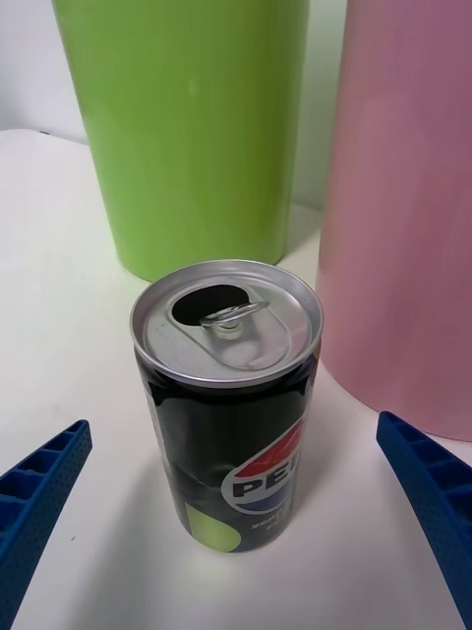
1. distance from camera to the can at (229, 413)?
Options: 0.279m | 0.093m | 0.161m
0.093m
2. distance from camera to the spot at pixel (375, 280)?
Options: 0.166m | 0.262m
0.166m
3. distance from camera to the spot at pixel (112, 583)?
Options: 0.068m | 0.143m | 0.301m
0.143m
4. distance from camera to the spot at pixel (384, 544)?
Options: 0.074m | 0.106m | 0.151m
0.151m
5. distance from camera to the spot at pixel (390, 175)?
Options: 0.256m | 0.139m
0.139m
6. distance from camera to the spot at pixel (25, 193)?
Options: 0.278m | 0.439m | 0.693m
0.439m
